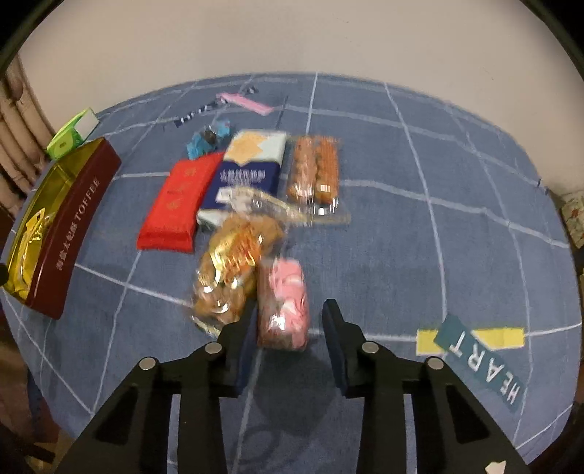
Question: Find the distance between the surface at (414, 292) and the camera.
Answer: 14.2 centimetres.

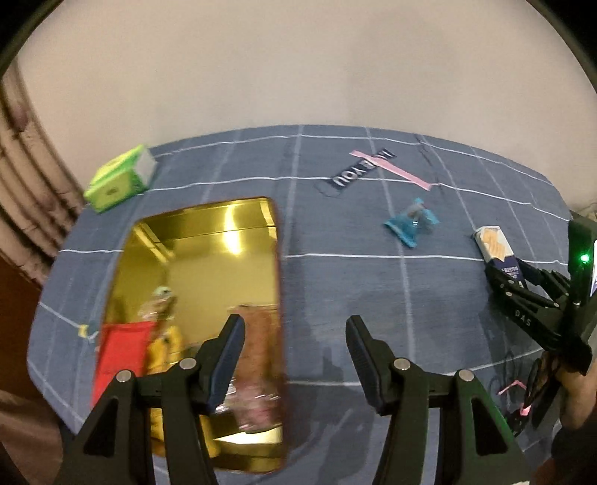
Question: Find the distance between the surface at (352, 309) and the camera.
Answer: 20.2 centimetres.

